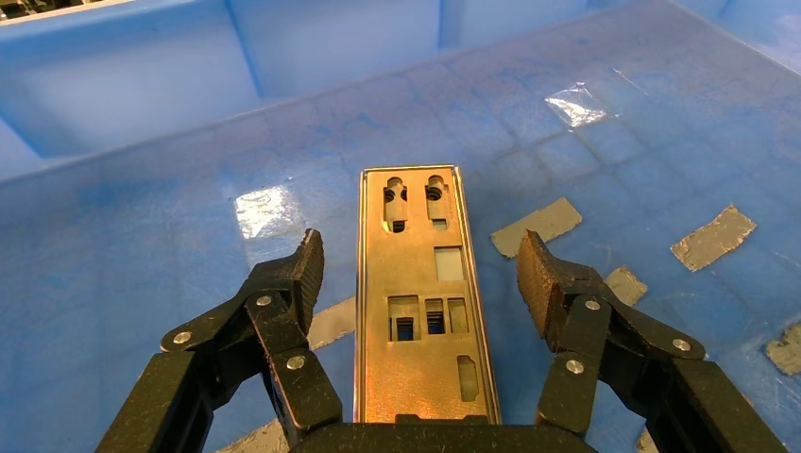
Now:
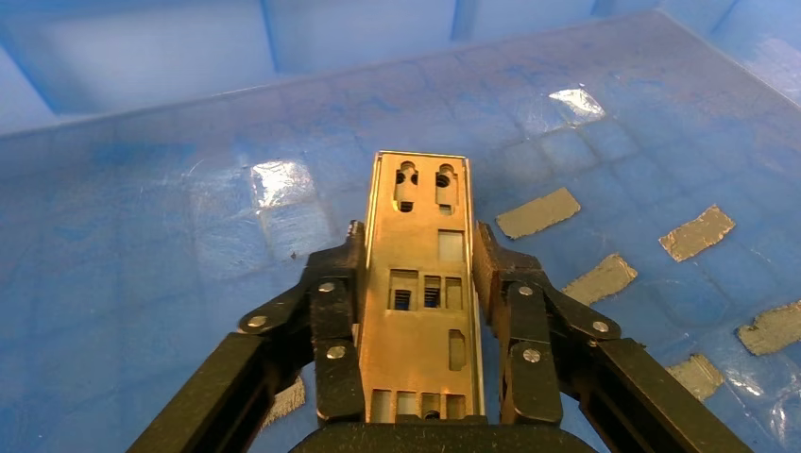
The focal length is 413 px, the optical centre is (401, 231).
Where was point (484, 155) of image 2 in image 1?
[476, 167]
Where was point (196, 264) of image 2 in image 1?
[180, 306]
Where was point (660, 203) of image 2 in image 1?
[670, 207]
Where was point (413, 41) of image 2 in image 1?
[399, 52]
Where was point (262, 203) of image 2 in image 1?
[246, 236]
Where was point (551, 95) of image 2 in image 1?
[547, 98]
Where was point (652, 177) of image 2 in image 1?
[660, 179]
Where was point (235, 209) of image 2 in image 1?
[219, 244]
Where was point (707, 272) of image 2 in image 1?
[727, 281]
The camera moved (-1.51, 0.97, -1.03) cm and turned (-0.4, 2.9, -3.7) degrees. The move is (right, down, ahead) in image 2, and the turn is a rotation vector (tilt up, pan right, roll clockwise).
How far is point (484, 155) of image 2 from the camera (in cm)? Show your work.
Same point in image 1: (476, 167)
Lens distortion: small
Without the rotation = (476, 167) rotated by (0.4, -2.9, 3.7) degrees = (459, 169)
Parallax in x = 459 − 484 = -25 px
Pixels from centre = 459 − 401 = 58 px
Depth = (focal length × move right − pixels from centre × move ahead) / parallax = (413 × (-1.51) − 58 × (-1.03)) / (-25) = (-623.63 − (-59.74)) / (-25) = -563.89 / (-25) = 22.6 cm
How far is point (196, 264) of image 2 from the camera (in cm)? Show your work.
Same point in image 1: (180, 306)
Lens distortion: small
Without the rotation = (180, 306) rotated by (0.4, -2.9, 3.7) degrees = (148, 290)
Parallax in x = 148 − 196 = -48 px
Pixels from centre = 148 − 401 = -253 px
Depth = (focal length × move right − pixels from centre × move ahead) / parallax = (413 × (-1.51) − (-253) × (-1.03)) / (-48) = (-623.63 − 260.59) / (-48) = -884.22 / (-48) = 18.4 cm
